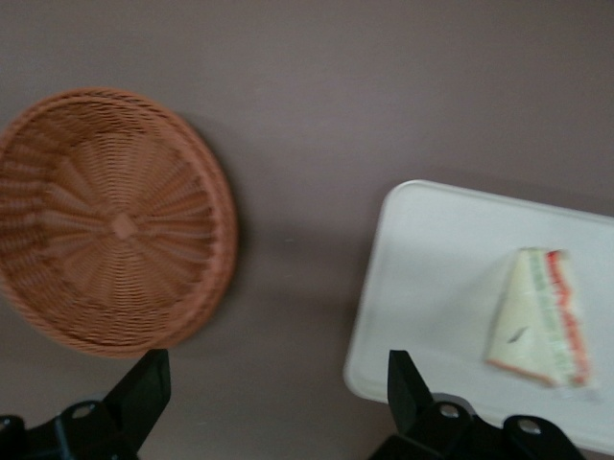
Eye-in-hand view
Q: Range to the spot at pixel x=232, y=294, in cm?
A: Around 45.2 centimetres.
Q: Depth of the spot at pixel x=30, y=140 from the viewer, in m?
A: Roughly 0.403 metres from the viewpoint.
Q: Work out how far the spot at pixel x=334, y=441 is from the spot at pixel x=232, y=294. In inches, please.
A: Just about 9.0 inches.
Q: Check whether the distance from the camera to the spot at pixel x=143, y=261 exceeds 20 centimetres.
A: yes
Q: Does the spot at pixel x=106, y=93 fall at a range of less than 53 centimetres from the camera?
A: yes
